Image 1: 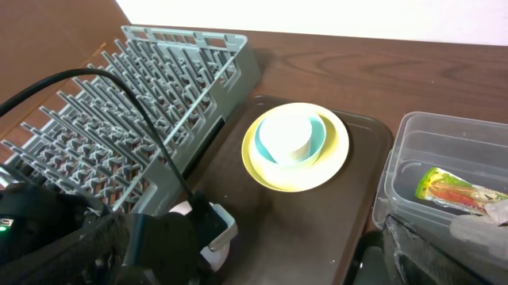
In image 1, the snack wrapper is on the right.
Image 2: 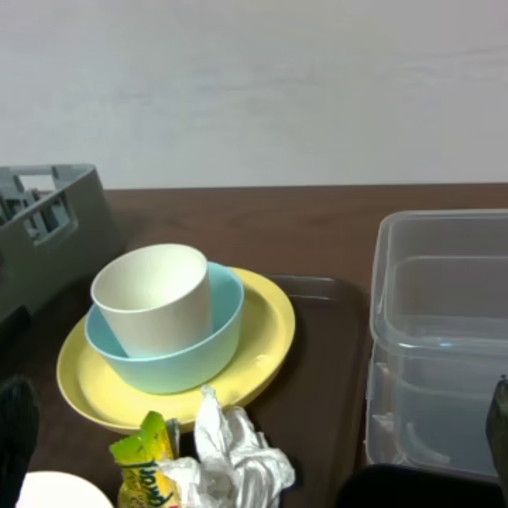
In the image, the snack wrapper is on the left.
